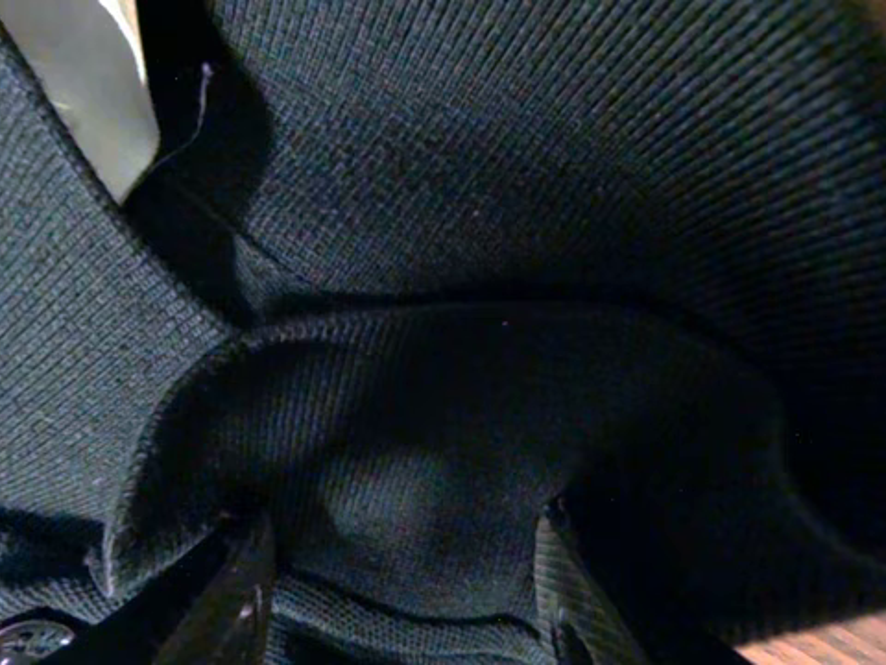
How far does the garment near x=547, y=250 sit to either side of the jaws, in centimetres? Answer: 2.0 cm right
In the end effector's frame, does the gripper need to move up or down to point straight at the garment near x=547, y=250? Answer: up
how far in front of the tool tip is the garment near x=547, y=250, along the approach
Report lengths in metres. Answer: 0.010 m
